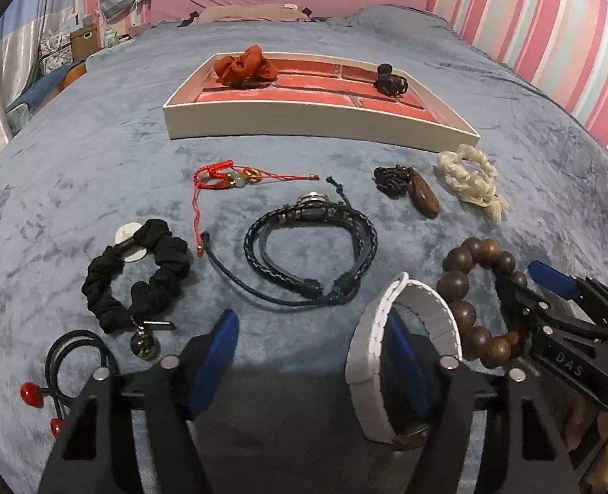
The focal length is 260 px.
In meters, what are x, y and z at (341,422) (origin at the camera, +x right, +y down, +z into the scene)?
(0.016, 0.078, 0.094)

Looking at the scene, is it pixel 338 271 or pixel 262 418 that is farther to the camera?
pixel 338 271

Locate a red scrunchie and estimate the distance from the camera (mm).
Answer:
[245, 67], 253 mm

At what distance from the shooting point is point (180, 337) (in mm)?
108

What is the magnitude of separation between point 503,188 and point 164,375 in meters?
0.34

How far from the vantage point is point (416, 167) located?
212 millimetres

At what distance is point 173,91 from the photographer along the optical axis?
0.28 m

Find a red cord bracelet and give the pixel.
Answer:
(229, 177)

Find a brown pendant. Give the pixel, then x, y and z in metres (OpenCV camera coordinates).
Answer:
(420,191), at (0.086, -0.041, 0.174)

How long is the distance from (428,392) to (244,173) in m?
0.17

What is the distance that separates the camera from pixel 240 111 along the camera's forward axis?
0.19 metres

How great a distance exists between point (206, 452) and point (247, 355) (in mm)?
52

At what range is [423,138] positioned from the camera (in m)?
0.22

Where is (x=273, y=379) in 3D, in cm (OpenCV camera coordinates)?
(-1.4, 5.9, 10.3)

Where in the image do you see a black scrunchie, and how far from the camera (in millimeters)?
(137, 274), 123 millimeters

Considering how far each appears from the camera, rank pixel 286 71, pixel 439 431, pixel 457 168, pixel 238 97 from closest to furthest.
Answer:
pixel 439 431 → pixel 457 168 → pixel 238 97 → pixel 286 71

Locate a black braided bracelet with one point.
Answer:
(312, 249)

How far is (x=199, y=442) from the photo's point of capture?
8.1cm

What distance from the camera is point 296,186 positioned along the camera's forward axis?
175 mm

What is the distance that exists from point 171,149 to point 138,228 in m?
0.10

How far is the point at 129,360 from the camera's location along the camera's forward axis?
9.6 centimetres

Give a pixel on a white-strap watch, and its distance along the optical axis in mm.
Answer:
(374, 366), 84 mm

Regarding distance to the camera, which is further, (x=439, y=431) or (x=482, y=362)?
(x=482, y=362)
